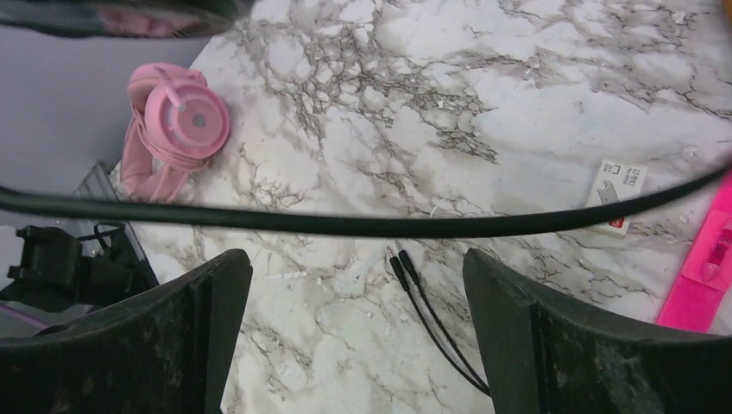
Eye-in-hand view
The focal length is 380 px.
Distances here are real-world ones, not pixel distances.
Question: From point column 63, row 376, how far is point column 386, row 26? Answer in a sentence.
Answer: The distance from point column 63, row 376 to point column 386, row 26 is 47.7 cm.

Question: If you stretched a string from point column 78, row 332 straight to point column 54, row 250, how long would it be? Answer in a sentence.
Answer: The real-world distance between point column 78, row 332 and point column 54, row 250 is approximately 47.7 cm.

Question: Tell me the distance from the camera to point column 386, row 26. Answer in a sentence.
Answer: Measured from the camera, point column 386, row 26 is 45.9 cm away.

